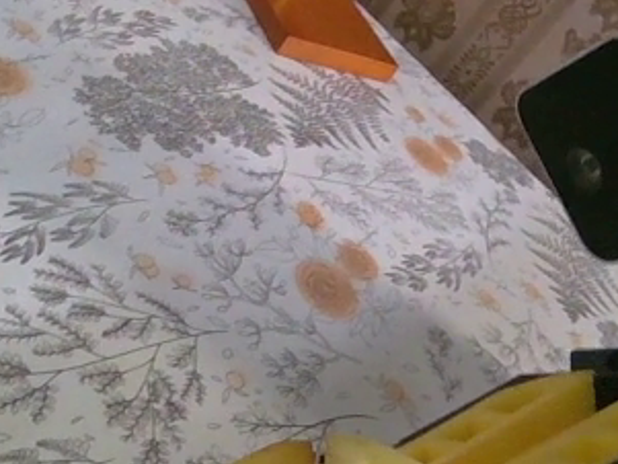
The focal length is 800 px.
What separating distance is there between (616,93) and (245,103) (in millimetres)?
390

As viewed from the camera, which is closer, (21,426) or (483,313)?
(21,426)

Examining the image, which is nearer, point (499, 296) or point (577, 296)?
point (499, 296)

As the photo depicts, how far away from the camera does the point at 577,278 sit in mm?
619

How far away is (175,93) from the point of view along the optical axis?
481 millimetres

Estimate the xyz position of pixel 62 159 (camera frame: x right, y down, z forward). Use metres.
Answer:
(-0.119, -0.035, 0.386)

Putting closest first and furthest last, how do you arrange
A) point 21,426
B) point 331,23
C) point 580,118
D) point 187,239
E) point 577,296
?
point 580,118
point 21,426
point 187,239
point 577,296
point 331,23

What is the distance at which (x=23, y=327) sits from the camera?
0.31 meters

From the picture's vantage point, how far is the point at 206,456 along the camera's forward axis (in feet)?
1.04

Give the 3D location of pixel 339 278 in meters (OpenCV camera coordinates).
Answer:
(0.017, 0.025, 0.447)

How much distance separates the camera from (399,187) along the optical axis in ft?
1.82

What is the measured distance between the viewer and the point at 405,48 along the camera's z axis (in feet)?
2.66

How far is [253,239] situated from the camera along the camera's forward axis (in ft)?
1.40

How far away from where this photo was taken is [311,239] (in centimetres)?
45.7

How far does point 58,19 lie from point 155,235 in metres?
0.17

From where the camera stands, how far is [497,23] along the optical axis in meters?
0.75

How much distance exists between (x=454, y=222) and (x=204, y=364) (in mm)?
270

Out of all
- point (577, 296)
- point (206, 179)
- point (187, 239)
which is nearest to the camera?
point (187, 239)

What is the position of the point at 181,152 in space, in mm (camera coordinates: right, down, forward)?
(-71, -44, 443)

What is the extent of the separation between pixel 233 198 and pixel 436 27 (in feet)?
1.39

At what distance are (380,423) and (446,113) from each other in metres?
0.37

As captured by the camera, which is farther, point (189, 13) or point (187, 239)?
point (189, 13)

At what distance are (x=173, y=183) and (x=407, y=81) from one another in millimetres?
334
